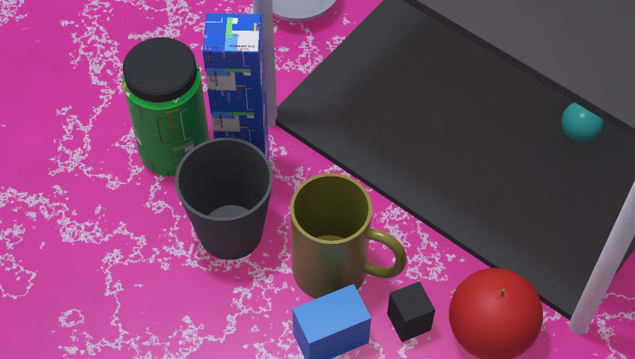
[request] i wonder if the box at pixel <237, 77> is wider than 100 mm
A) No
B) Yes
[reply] A
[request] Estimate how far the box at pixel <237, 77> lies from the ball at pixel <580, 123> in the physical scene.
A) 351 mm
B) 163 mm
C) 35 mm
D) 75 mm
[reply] A
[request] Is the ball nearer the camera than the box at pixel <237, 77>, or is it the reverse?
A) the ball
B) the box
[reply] B
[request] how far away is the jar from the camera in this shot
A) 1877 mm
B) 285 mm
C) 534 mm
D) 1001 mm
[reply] D
